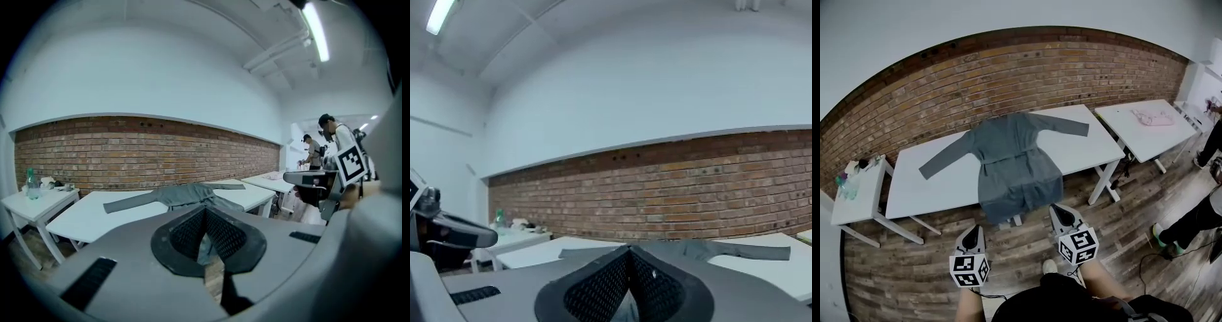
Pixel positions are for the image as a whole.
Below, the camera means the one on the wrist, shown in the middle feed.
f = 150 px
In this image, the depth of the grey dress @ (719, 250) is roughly 50.7 centimeters.
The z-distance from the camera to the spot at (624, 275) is 8.7 centimeters.
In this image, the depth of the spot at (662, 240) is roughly 87.3 centimeters.
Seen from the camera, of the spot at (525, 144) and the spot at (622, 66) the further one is the spot at (525, 144).
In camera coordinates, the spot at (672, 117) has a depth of 89.0 centimeters.
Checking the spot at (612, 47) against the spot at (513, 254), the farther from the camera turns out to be the spot at (612, 47).
